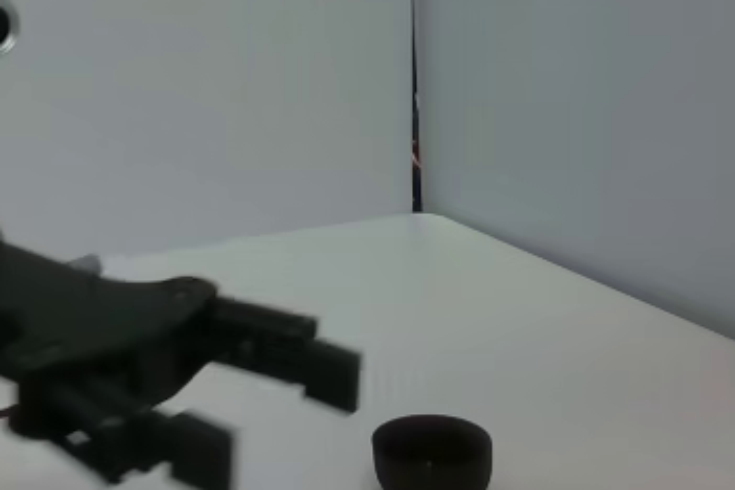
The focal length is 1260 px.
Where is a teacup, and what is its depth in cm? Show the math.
Position in the image: (434, 465)
Edge pixels: (375, 468), (491, 468)
Size in the image = 491 - 375 = 116 px
True size ≈ 4.7 cm
Distance = focal length · true size / size in the image = 1260 · 4.7 / 116 = 51.1 cm
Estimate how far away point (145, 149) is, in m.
0.913
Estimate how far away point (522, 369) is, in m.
0.687
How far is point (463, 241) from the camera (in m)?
0.931
